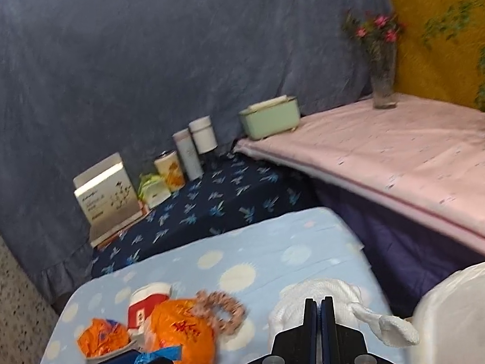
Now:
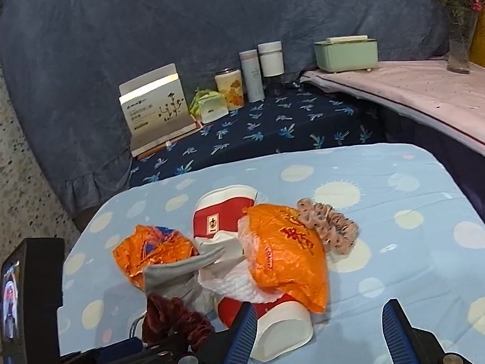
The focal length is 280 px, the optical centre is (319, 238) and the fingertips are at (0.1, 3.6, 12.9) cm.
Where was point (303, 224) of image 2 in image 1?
[193, 315]
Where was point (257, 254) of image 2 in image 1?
[153, 347]
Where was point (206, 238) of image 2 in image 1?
[135, 329]
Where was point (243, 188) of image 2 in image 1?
[160, 285]
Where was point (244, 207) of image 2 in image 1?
[158, 303]
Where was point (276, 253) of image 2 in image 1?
[167, 345]
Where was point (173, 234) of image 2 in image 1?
[117, 326]
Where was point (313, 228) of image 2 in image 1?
[202, 318]
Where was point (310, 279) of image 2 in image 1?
[188, 363]
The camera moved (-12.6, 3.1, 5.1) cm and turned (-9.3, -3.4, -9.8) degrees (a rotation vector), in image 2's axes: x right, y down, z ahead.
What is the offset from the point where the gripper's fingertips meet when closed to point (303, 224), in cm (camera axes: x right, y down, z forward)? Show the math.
In image 1: (193, 315)
Lens distortion: too large to triangulate
Estimated depth ≈ 27.3 cm
Right of the camera = (x − centre x) × depth ÷ focal length = (303 − 319) × 27.3 ÷ 280 = -1.6 cm
Down from the camera = (y − centre y) × depth ÷ focal length = (224 − 238) × 27.3 ÷ 280 = -1.4 cm
From the fingertips = (right, down, depth) − fingertips = (-1.6, -1.4, 27.3) − (0.1, 3.6, 12.9) = (-1.7, -5.0, 14.4) cm
Between the fingers? no
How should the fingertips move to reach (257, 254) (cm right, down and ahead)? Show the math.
In image 1: (153, 347)
Lens distortion: too large to triangulate
Estimated depth ≈ 21.6 cm
Right of the camera = (x − centre x) × depth ÷ focal length = (257 − 319) × 21.6 ÷ 280 = -4.8 cm
Down from the camera = (y − centre y) × depth ÷ focal length = (254 − 238) × 21.6 ÷ 280 = 1.2 cm
From the fingertips = (right, down, depth) − fingertips = (-4.8, 1.2, 21.6) − (0.1, 3.6, 12.9) = (-4.9, -2.4, 8.7) cm
Between the fingers? no
